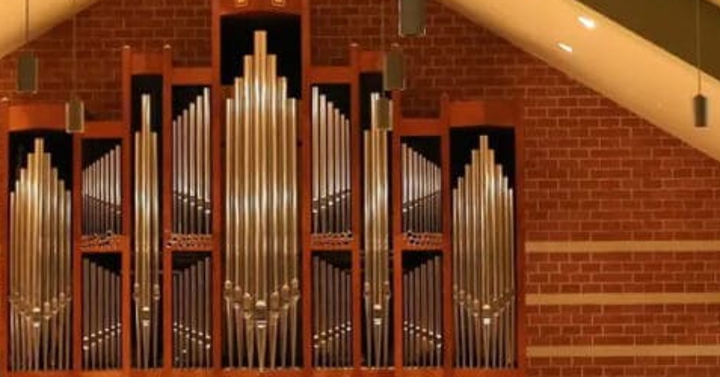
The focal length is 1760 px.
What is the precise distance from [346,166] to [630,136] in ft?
10.2

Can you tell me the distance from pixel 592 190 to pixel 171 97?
4.34m

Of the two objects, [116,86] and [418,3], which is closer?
[418,3]

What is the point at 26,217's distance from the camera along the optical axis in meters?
16.1

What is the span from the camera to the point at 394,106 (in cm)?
1662

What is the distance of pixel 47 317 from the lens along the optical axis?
16.1 meters

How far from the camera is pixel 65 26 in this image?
17634mm

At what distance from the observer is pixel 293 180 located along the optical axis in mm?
16291

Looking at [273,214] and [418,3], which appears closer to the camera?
[418,3]

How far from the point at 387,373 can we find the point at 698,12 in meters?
4.62

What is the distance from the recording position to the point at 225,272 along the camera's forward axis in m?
16.2

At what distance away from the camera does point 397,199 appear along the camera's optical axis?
16392 millimetres

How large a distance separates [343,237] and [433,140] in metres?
1.33

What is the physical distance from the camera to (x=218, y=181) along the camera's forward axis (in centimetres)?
1631

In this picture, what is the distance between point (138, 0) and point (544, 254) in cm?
479

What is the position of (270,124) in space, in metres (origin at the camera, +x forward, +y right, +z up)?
(16.30, -0.83, 0.59)

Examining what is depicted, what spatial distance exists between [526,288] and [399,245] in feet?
5.00

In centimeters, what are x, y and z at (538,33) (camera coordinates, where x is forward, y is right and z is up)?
(1654, 165, 144)

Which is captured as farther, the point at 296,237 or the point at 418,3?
the point at 296,237

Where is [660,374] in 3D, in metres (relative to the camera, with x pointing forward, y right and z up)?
(17.58, 2.96, -1.84)

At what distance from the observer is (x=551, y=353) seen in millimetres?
17570
